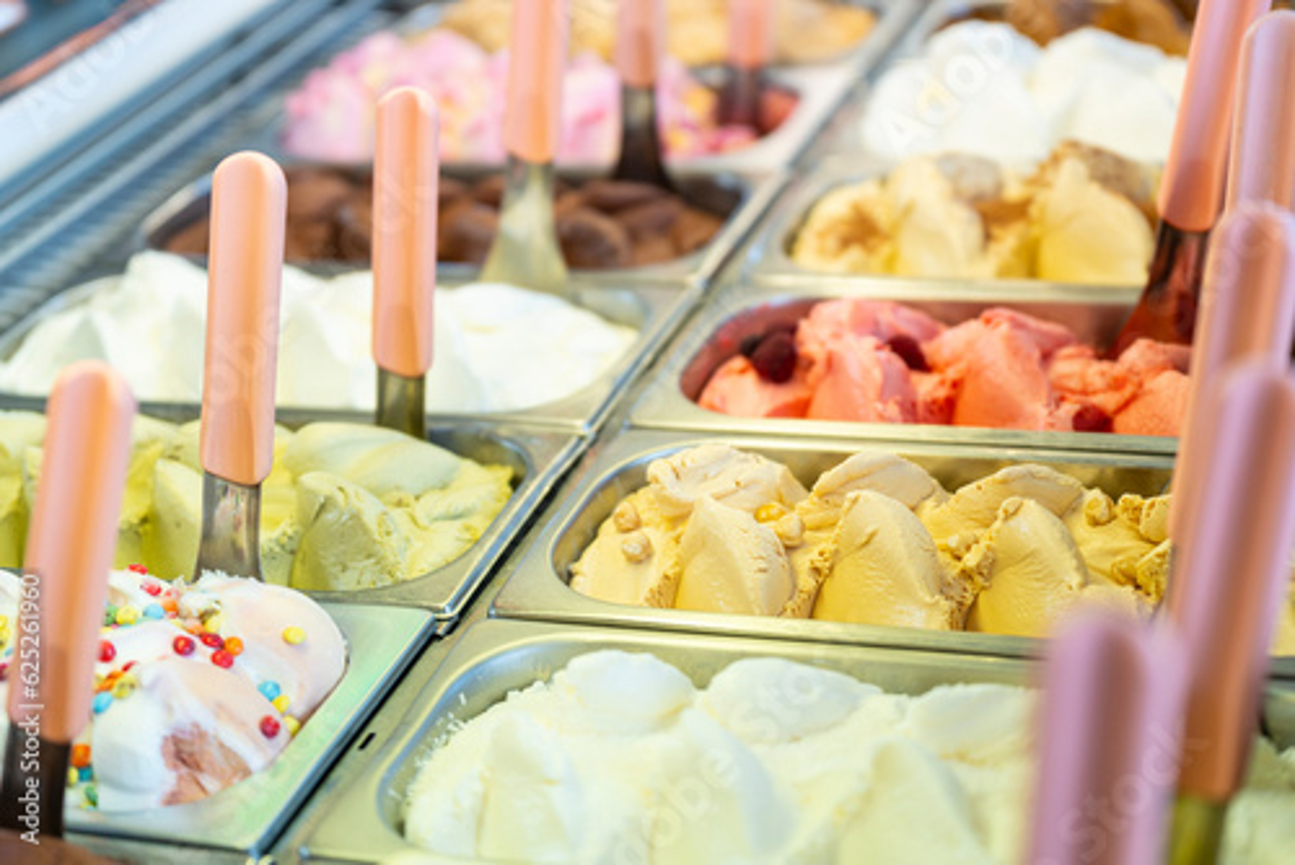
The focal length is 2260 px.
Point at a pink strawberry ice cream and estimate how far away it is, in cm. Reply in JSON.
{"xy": [480, 104], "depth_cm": 159.6}
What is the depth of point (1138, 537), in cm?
96.5
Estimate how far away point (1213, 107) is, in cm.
100.5
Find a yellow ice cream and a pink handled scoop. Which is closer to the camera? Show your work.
Yellow ice cream: at (306, 506), depth ≈ 98.2 cm
Pink handled scoop: at (242, 361), depth ≈ 86.7 cm
Compare the depths: 86.7 < 98.2
Answer: pink handled scoop
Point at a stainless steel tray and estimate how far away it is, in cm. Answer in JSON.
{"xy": [806, 462], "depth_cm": 106.6}
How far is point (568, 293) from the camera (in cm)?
128.2
